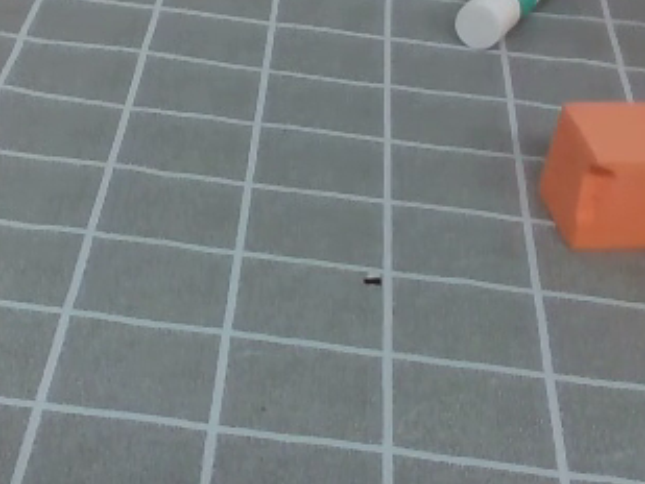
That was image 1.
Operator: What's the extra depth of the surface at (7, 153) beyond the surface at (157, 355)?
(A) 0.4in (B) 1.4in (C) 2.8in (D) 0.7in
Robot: C
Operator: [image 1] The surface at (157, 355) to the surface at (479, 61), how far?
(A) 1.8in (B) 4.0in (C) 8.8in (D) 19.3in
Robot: C
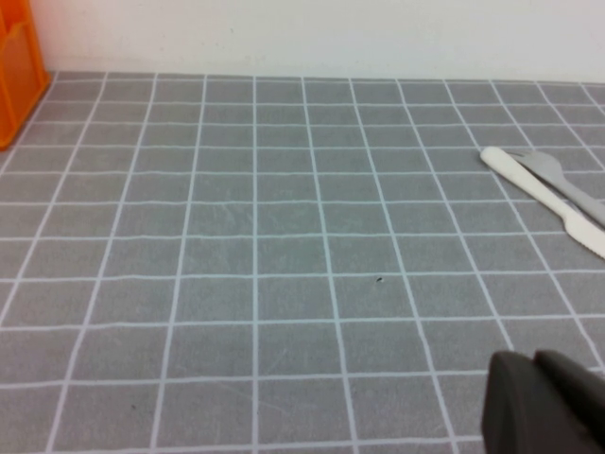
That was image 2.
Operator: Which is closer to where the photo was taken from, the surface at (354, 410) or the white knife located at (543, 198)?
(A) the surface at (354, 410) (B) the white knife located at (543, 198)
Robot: A
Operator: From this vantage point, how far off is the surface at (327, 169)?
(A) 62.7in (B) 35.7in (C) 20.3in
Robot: C
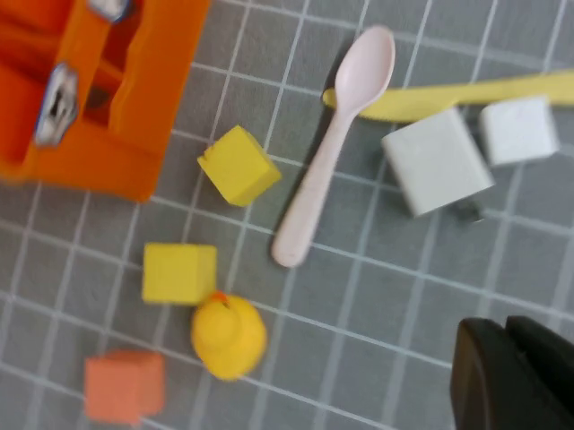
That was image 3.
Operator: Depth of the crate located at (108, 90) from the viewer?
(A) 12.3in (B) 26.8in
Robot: A
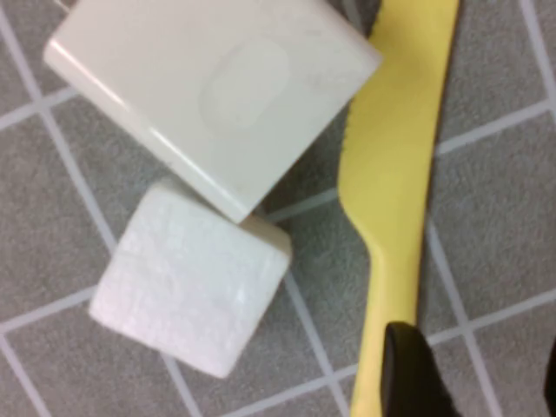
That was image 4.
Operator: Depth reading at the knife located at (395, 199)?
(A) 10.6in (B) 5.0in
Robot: B
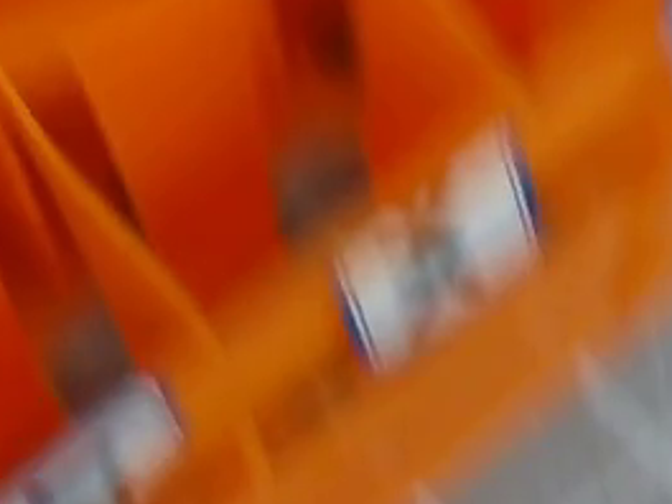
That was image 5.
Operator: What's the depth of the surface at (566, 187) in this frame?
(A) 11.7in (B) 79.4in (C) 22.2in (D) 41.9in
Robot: A
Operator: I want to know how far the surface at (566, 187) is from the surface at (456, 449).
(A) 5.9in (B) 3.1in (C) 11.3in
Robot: B
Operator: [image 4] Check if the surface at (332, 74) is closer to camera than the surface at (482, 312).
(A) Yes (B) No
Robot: A
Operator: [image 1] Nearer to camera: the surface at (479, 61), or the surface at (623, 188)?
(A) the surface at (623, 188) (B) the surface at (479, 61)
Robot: A
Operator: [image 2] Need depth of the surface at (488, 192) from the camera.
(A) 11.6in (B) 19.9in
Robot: B
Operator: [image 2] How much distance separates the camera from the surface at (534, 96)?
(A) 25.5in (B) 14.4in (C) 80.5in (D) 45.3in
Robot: A
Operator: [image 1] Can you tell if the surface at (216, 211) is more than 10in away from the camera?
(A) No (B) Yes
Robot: B
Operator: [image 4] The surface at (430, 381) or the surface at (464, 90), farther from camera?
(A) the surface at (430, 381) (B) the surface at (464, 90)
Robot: B
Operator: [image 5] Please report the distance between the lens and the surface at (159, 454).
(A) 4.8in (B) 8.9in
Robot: B
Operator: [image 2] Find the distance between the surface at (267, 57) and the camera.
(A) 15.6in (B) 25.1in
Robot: B
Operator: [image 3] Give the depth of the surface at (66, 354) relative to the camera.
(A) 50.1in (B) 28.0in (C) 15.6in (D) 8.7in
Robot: C
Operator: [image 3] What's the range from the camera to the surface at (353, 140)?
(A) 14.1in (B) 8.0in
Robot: A
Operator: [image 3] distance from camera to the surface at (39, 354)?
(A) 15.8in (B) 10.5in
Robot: A
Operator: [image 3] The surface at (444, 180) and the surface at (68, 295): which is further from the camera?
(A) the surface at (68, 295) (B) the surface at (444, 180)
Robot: A
